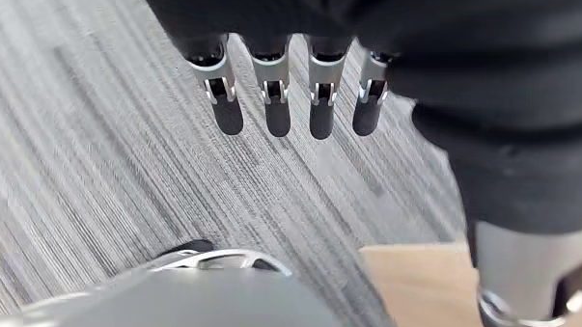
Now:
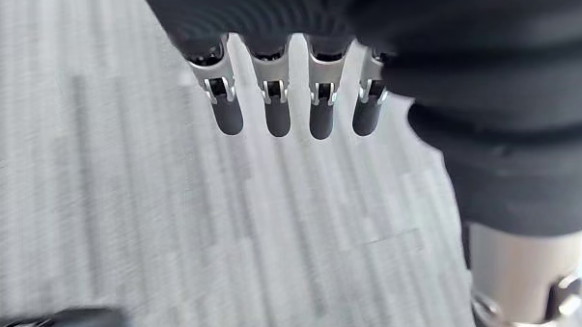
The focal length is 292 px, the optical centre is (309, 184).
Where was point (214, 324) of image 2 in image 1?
[288, 226]
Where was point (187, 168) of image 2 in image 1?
[200, 99]
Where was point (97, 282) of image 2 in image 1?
[173, 224]
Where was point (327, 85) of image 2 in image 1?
on the gripper
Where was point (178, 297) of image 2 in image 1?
[247, 215]
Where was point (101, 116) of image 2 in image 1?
[96, 77]
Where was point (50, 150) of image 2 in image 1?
[71, 127]
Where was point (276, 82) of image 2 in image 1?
on the gripper
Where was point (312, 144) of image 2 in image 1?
hidden
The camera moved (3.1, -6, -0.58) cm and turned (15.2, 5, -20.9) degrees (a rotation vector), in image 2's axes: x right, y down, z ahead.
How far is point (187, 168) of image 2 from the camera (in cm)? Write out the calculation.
Same point in image 1: (200, 99)
Lens distortion: small
Without the rotation = (200, 99) rotated by (-15.2, -5, 20.9) degrees = (201, 139)
Disparity in y = 139 − 168 = -29 px
Pixels from centre = 139 − 184 = -45 px
Depth = (focal length × move down − pixels from centre × move ahead) / disparity = (292 × (-6) − (-45) × (-0.58)) / (-29) = (-1752 − 26.1) / (-29) = -1778.1 / (-29) = 61.3 cm
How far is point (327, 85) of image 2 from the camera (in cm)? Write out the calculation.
Same point in image 1: it moves with the camera, so can't triangulate
Depth ≈ 14.9 cm
